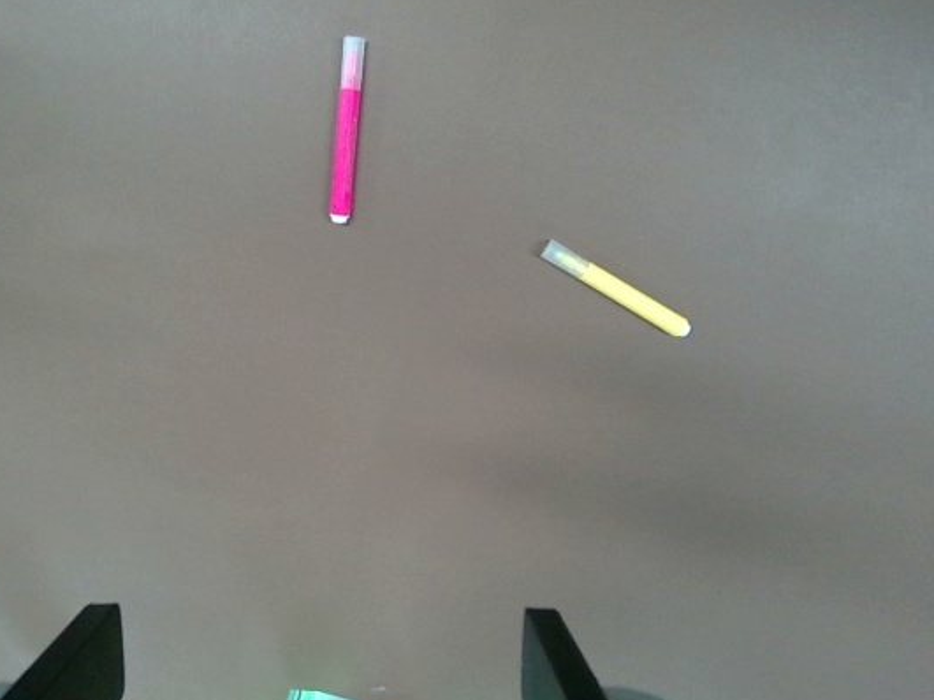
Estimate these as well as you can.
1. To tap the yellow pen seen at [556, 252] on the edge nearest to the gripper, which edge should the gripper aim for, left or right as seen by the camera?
Left
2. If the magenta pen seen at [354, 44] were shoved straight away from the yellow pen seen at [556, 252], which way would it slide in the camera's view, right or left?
Left
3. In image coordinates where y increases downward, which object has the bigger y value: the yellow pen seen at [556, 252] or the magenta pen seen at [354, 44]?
The yellow pen
